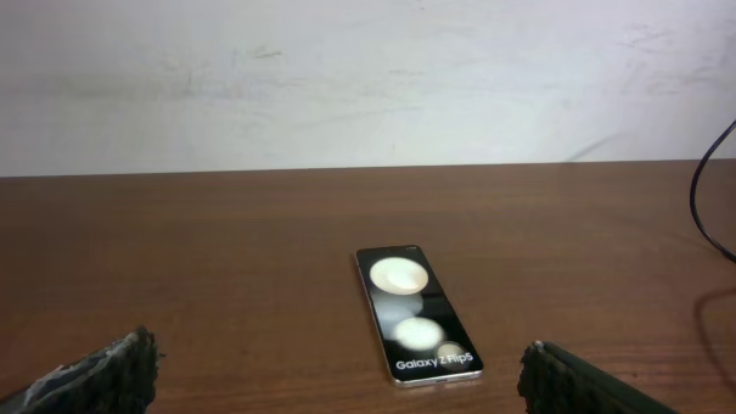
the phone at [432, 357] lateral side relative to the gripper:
right
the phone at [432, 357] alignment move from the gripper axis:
0.066 m to the right, 0.156 m down
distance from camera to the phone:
0.303 m
